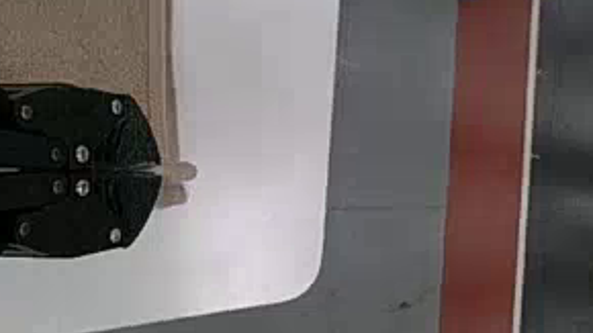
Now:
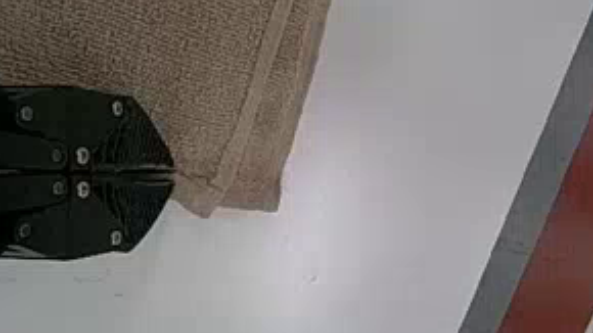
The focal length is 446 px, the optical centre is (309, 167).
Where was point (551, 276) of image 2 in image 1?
[469, 223]
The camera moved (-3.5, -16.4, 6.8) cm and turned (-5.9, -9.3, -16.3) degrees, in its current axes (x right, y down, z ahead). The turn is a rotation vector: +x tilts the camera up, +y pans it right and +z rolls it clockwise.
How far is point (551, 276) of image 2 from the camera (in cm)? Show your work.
In image 1: (469, 223)
Lens distortion: small
With the camera's turn undone = (469, 223) rotated by (5.9, 9.3, 16.3) degrees = (535, 235)
Parallax in y = 235 - 276 = -41 px
Pixels from centre = 235 - 167 = 68 px
Depth = (focal length * move down - pixels from centre * move ahead) / parallax = (446 * (-16.4) - 68 * 6.8) / (-41) = (-7314.4 - 462.4) / (-41) = -7776.8 / (-41) = 189.7 cm
